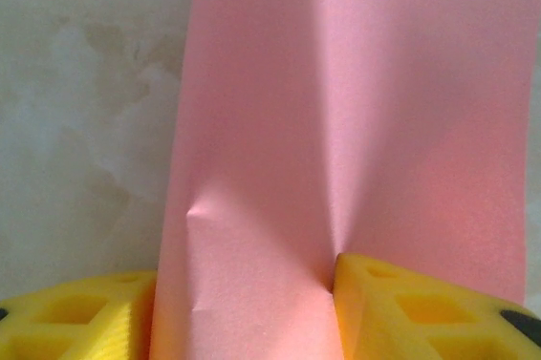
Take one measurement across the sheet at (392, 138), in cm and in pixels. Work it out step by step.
Real span ≈ 9.1 cm
Edges: (177, 124), (525, 147)
Span in pixels = √((525 − 177)² + (147 − 124)²) = 349 px
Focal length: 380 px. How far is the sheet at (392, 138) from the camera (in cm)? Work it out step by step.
Depth = focal length × real span ÷ span in pixels = 380 × 9.1 ÷ 349 = 9.9 cm
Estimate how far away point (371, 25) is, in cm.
9.4
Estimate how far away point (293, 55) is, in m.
0.091
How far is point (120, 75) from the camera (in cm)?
8.8
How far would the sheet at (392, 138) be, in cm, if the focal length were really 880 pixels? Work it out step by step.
Depth = focal length × real span ÷ span in pixels = 880 × 9.1 ÷ 349 = 22.9 cm
